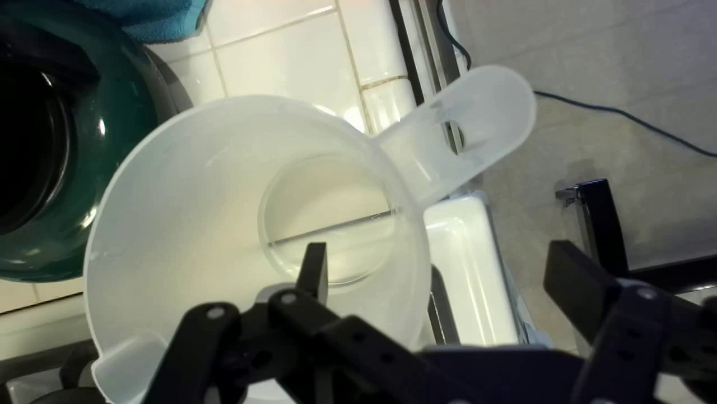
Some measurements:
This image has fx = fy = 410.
> After a left-right flip of the picture, where would the handle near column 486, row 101 sit relative to the green kettle: right or left?
left
> Would the handle lead if the green kettle and the handle got reeled in toward the camera together?
yes
> From the camera's view, is it untrue that the green kettle is not to the right of the handle?
no
> Which would a lidar pulse from the camera bounce back from sooner: the handle or the green kettle?
the handle
